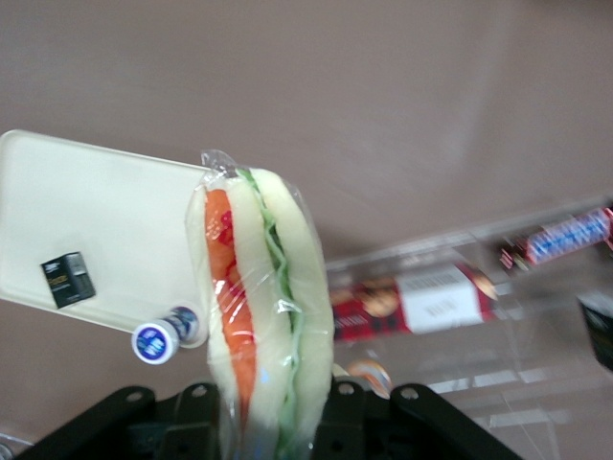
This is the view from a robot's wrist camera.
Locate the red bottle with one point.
Not found
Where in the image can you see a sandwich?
x=263, y=306
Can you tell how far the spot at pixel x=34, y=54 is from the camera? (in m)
0.551 m
